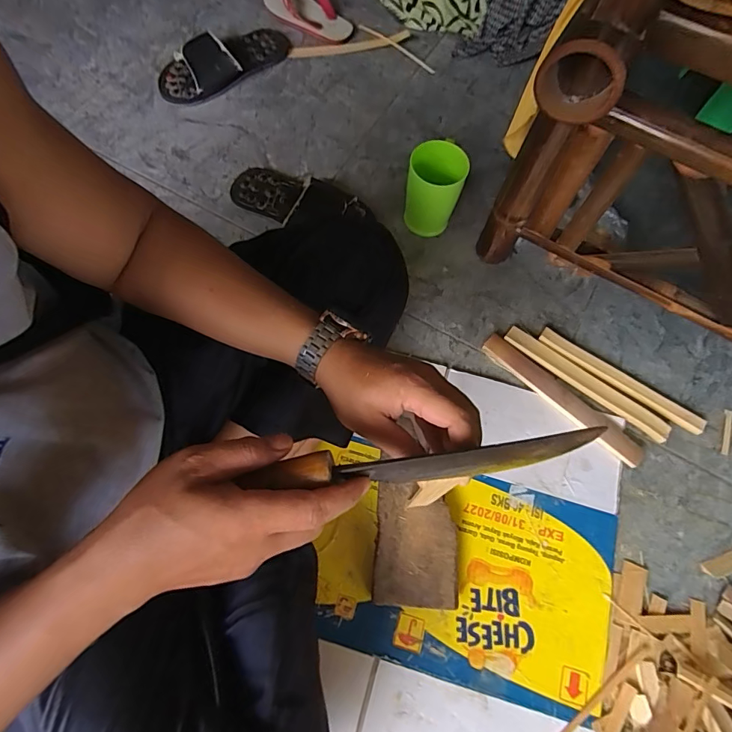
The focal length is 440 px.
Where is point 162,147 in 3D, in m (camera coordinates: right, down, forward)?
(-0.379, -0.407, 0.816)

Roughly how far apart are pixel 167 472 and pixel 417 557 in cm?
39.2

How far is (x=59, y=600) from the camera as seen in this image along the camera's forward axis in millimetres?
250

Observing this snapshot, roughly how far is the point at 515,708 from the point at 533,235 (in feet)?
2.06

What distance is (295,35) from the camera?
3.090ft

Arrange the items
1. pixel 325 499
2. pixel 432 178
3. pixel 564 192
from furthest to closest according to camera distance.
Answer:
pixel 432 178, pixel 564 192, pixel 325 499

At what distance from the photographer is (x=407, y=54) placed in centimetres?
93.7

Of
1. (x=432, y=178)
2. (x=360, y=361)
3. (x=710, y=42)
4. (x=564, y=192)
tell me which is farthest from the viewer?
(x=432, y=178)

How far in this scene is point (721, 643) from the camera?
1.848 feet

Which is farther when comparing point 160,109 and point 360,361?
point 160,109

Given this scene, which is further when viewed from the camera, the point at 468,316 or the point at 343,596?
the point at 468,316

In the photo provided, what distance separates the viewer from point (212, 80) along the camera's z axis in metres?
0.84

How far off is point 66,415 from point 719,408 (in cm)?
85.5

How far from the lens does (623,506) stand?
2.056ft

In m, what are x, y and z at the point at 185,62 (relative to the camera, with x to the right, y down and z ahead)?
(-0.353, -0.595, 0.862)

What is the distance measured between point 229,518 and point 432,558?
0.38 meters

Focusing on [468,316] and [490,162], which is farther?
[490,162]

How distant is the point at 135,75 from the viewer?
88.6 cm

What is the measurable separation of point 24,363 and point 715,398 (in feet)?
2.91

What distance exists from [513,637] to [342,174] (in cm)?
78.3

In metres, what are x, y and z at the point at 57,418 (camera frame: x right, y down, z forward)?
(-0.224, 0.038, 0.319)

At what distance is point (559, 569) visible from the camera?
591 millimetres

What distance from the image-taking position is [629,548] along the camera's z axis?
0.61m
